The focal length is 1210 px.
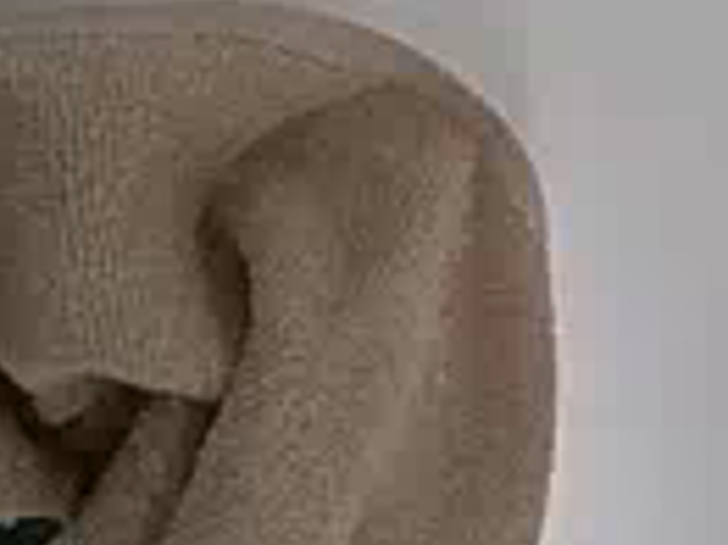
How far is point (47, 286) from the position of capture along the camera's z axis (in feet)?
0.775

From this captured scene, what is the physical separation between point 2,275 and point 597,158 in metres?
0.183

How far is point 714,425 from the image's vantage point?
16.91 inches

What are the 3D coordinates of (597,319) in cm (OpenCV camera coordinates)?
(7.5, 1.5, 37.8)

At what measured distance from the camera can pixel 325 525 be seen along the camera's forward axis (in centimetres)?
27.7

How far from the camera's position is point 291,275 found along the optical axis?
25.7cm

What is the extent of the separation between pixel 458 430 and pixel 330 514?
0.040m

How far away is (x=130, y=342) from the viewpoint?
0.245 m

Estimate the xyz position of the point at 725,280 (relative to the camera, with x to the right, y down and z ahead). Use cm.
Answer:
(12.6, 0.3, 40.6)

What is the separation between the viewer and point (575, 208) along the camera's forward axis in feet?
1.168

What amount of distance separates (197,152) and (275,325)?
0.127ft

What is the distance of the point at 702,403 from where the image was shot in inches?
16.58

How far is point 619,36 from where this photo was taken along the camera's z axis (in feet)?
1.126

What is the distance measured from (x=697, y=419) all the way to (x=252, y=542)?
210mm

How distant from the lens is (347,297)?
0.264m

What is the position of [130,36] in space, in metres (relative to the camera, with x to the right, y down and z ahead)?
(-0.042, -0.044, 0.227)
